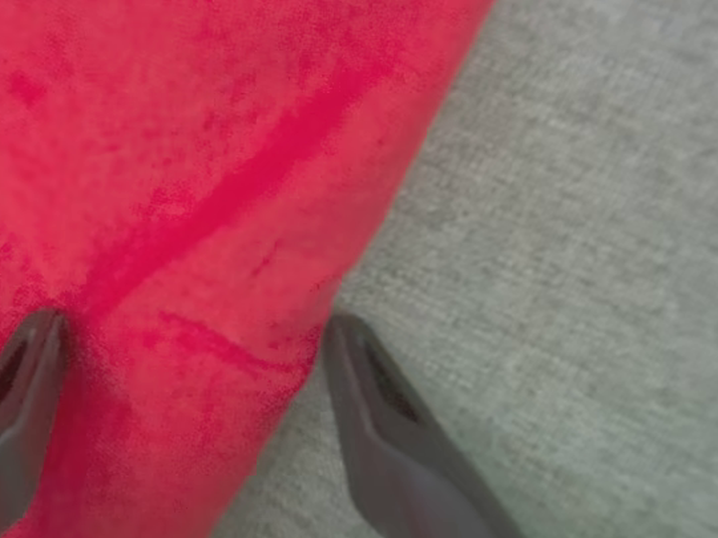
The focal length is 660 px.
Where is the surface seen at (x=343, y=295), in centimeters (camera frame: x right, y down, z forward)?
(-0.3, 0.4, 10.2)

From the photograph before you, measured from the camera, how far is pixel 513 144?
99 mm

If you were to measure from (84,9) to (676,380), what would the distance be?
0.333 ft

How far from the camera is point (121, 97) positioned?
0.10 metres

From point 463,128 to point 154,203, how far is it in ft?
0.15

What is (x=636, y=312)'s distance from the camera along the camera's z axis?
0.325 ft

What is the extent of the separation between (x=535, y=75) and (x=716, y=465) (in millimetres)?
56

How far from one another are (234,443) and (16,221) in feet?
0.17

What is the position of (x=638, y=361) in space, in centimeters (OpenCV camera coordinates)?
(3.6, 1.2, 9.9)

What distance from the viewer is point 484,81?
0.10 metres

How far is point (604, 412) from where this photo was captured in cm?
10.0

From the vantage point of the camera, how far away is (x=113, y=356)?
100mm

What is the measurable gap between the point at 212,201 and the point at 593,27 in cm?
5.7

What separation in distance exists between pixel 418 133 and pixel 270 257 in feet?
0.09

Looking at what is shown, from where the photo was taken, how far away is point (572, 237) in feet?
0.33

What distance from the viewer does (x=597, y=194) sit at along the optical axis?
9.9 centimetres

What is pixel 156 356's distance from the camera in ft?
0.32

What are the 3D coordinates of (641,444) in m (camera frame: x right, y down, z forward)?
(0.036, 0.023, 0.100)
